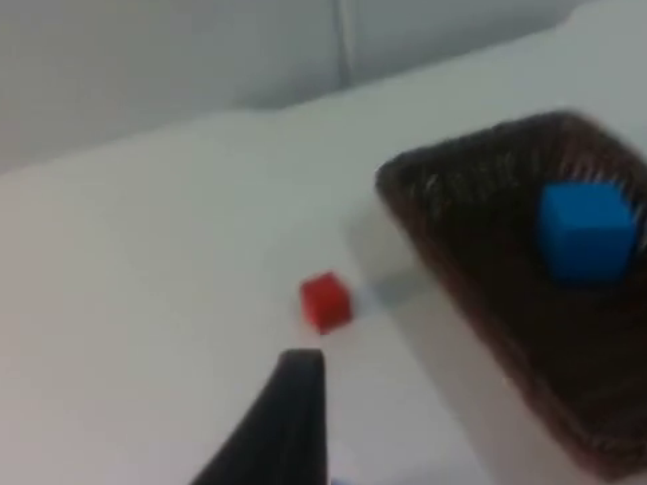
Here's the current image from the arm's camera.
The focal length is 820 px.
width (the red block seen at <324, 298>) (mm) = 35
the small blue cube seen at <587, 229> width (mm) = 68
